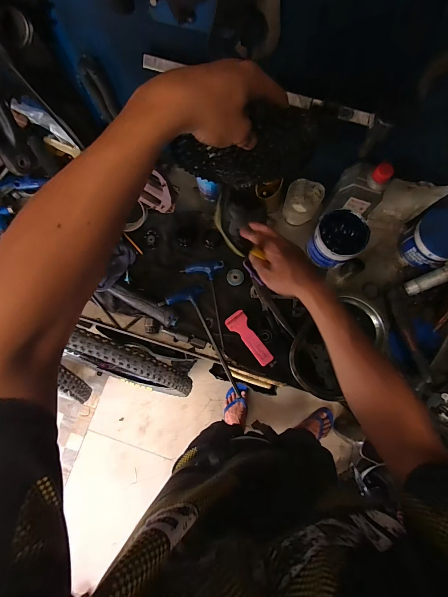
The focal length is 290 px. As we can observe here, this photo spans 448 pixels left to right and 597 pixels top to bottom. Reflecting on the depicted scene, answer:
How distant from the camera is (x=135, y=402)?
1392mm

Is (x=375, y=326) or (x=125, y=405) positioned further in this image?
(x=125, y=405)

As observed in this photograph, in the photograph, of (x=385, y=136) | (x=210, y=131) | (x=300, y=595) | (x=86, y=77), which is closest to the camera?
(x=300, y=595)

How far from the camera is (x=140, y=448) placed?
4.379 ft

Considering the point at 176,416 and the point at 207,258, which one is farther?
the point at 176,416

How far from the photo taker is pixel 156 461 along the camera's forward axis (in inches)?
51.63

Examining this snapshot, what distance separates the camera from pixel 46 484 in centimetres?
18.4

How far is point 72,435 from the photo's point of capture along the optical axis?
1.350 meters

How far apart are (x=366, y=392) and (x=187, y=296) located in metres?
0.365

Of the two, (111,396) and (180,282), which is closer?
(180,282)

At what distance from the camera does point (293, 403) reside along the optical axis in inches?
52.75

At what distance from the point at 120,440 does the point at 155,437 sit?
0.163 m

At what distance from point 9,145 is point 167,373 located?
2.342 ft

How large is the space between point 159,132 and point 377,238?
0.589m

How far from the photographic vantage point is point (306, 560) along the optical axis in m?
0.215

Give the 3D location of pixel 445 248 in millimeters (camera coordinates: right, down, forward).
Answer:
(466, -104, 605)

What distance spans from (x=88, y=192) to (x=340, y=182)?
0.500 meters

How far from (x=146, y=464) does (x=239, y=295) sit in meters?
1.099

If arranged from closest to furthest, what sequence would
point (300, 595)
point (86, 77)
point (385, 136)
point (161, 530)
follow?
1. point (300, 595)
2. point (161, 530)
3. point (385, 136)
4. point (86, 77)

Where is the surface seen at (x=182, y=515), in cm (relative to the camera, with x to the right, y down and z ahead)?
(-3.4, 18.0, 23.8)

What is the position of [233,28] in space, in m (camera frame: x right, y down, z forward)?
(0.013, -0.359, 0.381)

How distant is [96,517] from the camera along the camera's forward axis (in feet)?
4.045

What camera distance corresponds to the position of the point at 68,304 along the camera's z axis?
0.778ft
